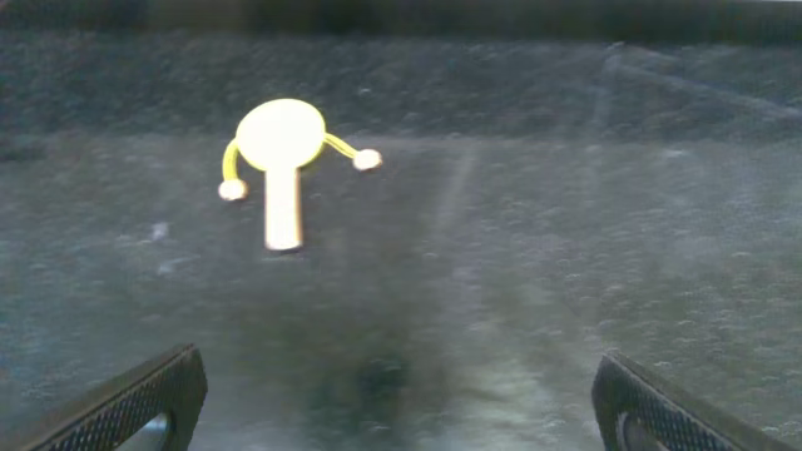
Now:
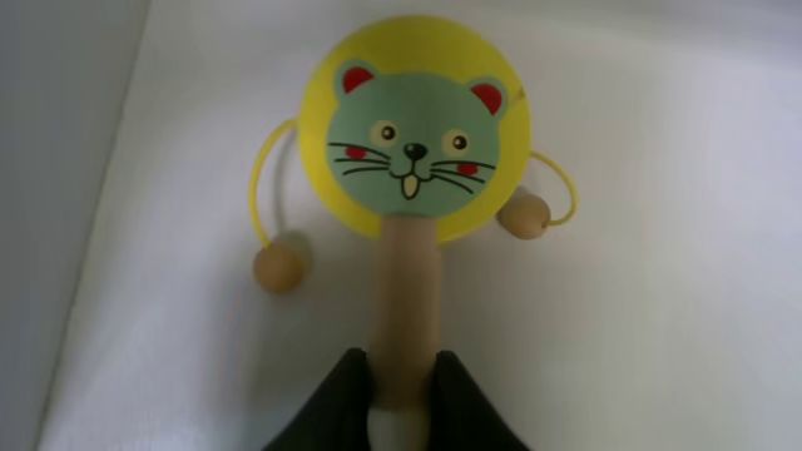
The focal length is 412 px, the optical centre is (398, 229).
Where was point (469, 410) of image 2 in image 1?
on the gripper
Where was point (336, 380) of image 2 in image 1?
on the gripper
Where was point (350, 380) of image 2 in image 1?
on the gripper
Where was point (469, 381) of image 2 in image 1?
on the gripper
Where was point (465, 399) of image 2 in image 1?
on the gripper
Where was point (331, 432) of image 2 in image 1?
on the gripper
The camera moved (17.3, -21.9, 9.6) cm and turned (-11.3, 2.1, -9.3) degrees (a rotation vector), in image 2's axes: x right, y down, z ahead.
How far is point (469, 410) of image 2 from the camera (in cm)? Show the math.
In image 1: it moves with the camera, so can't triangulate
Depth by eye: about 7.3 cm
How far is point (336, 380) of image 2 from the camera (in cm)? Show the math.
In image 1: it moves with the camera, so can't triangulate
Depth by eye: about 8.1 cm
